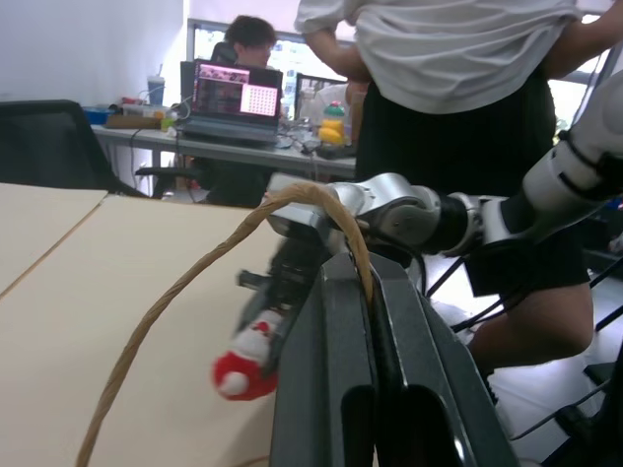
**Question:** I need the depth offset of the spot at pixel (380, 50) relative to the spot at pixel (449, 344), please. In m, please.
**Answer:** 0.697 m

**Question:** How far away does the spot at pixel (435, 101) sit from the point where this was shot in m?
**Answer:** 0.720 m

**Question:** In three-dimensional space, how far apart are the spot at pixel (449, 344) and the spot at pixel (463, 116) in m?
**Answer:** 0.740 m

